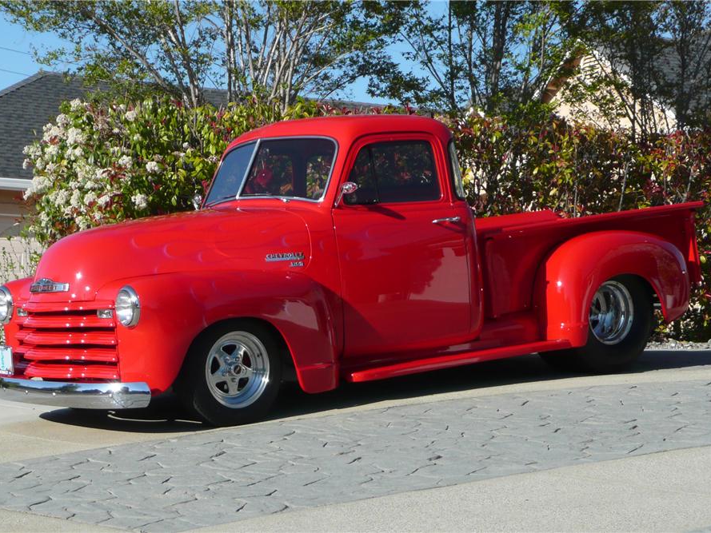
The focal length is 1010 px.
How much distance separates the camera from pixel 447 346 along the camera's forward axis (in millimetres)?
7960

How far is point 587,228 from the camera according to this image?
878 centimetres

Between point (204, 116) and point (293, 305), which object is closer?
point (293, 305)

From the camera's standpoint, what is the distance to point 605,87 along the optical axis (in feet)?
62.9

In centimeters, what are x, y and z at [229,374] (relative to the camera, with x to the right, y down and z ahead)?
(-85, 73, 682)

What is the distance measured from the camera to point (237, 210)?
756 cm

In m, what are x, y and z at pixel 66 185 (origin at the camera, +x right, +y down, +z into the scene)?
(-3.10, -0.87, 10.85)

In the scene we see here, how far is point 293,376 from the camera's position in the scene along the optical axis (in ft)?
24.6

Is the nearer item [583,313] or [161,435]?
[161,435]

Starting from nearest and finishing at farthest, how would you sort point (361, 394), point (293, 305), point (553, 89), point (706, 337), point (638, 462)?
point (638, 462), point (293, 305), point (361, 394), point (706, 337), point (553, 89)

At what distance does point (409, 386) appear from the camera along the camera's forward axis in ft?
27.8

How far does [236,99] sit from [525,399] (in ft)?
49.4

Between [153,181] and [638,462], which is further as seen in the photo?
[153,181]

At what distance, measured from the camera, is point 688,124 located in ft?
58.3

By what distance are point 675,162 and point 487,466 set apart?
24.4ft

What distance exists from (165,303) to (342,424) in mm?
1418

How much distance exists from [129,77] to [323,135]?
14.1 m

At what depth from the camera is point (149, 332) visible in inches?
252

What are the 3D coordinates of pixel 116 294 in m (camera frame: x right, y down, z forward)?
(-1.54, 0.18, 6.49)

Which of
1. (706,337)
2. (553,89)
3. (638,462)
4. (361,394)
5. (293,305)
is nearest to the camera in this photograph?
(638,462)

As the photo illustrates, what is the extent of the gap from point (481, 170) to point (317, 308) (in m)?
5.61

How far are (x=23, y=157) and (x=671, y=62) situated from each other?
1281 centimetres

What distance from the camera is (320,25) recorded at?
2082 centimetres
